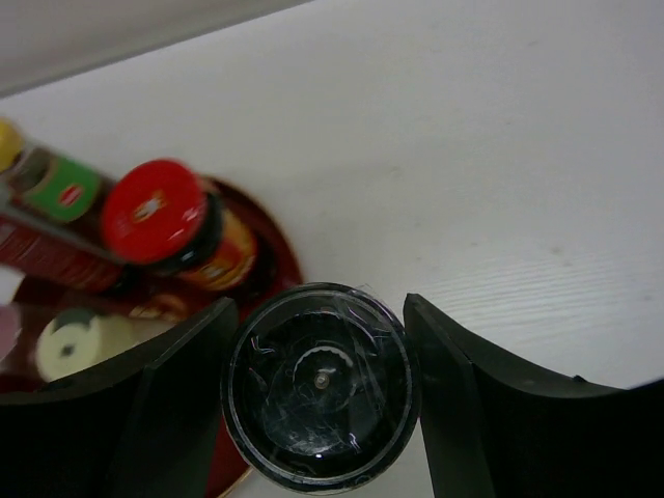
The spot at [171, 167] closer than the spot at [498, 289]?
yes

What is the true 3D distance from the spot at [66, 343] to the spot at [218, 128], in centimeters? Tell me briefly.
Close to 26.3 cm.

How far into the scene is the spot at [634, 218], counting from the camera, in centimeters? Answer in a sentence.
It's roughly 30.7 cm from the lens.

Camera distance of the spot at [66, 343], in centimeters? Tell me briefly.
Looks like 25.5 cm.

depth from camera for the spot at [18, 74]
I need it in centimeters. Tell me briefly.
Roughly 54.4 cm.

The spot at [426, 481] and the spot at [218, 128]: which of them is farther from the lens? Answer in a sentence.
The spot at [218, 128] is farther.

What is the direct line distance between the spot at [171, 167] and the spot at [498, 289], in centimeters? Answer in a sentence.
That's roughly 24.8 cm.

